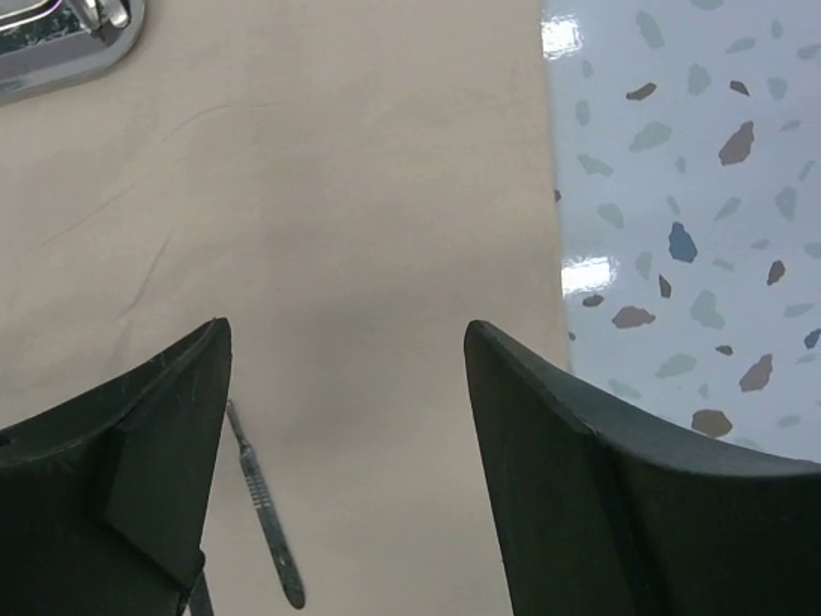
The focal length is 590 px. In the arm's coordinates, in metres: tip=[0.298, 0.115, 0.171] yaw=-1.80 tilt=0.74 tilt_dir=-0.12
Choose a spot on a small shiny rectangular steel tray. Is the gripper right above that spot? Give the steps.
Small shiny rectangular steel tray: pixel (29, 44)
Spot straight below the gripper: (380, 258)
Gap right in the picture ≈ -0.178 m
Gap up in the picture ≈ 0.107 m
Picture right, in the arm's axes = (cos(yaw), sin(yaw)) = (cos(-1.80), sin(-1.80)) = (-0.227, -0.974)
Picture up, in the arm's axes = (-sin(yaw), cos(yaw)) = (0.974, -0.227)
Move = gap right · picture right + gap up · picture up = -0.178 · (-0.227, -0.974) + 0.107 · (0.974, -0.227) = (0.145, 0.149) m
Goal = tip + move = (0.298, 0.115) + (0.145, 0.149) = (0.443, 0.264) m
Distance to move = √(0.145² + 0.149²) = 0.208 m
Lined up (within 0.02 m)? 0.208 ≥ 0.02, so no
